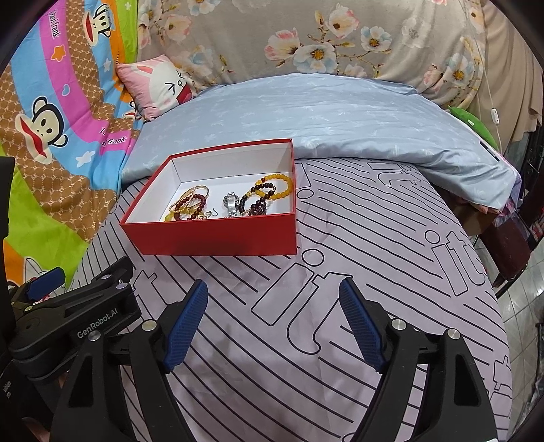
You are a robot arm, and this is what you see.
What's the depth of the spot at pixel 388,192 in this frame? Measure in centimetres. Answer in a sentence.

It's 30.3 cm away.

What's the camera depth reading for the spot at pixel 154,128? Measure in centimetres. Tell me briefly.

Around 60.3 cm.

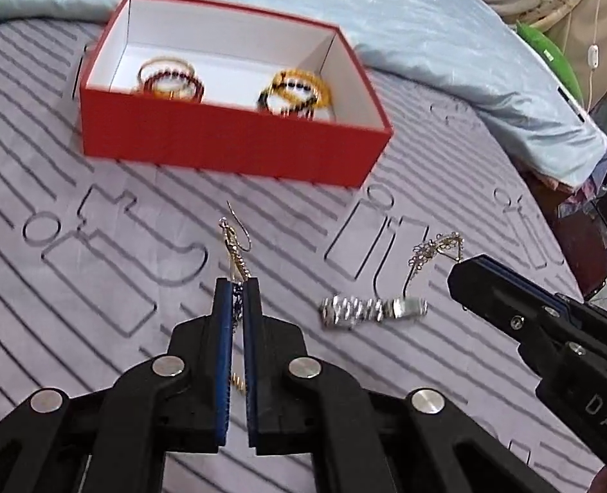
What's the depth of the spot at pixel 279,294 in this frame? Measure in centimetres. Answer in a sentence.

It's 25.4 cm away.

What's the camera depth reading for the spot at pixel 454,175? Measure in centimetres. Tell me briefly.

Around 39.8 cm.

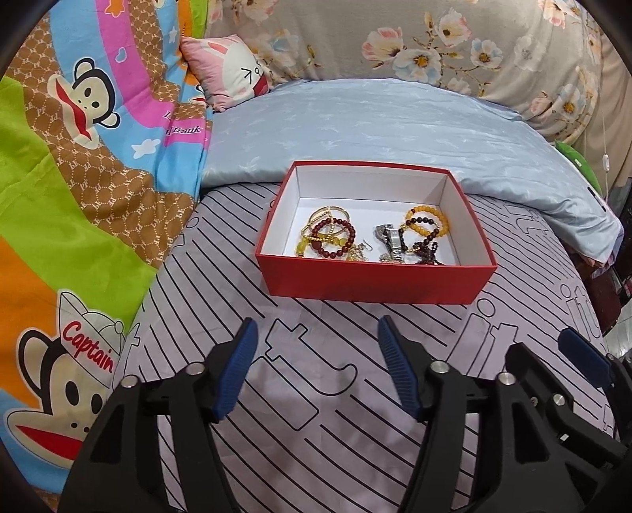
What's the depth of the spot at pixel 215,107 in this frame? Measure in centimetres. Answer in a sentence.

It's 67.6 cm away.

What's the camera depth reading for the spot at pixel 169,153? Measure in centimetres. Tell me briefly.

Around 39.7 cm.

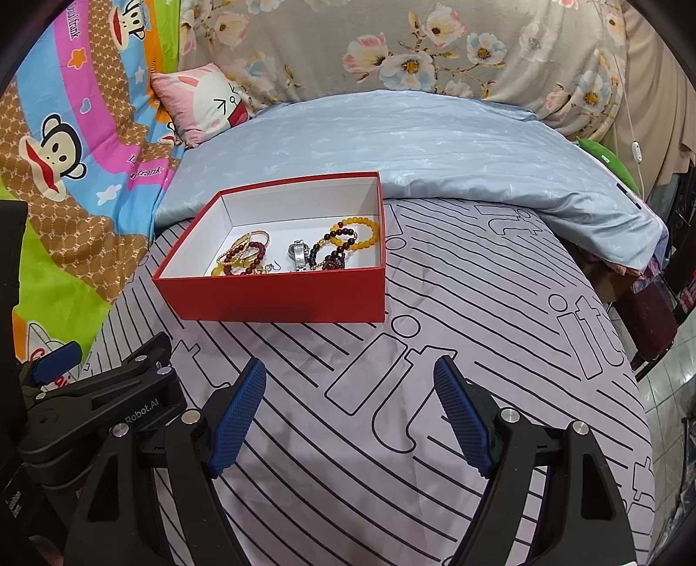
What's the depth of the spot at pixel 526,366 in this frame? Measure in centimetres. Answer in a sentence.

It's 19.0 cm away.

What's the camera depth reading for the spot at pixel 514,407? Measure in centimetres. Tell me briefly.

Around 17.1 cm.

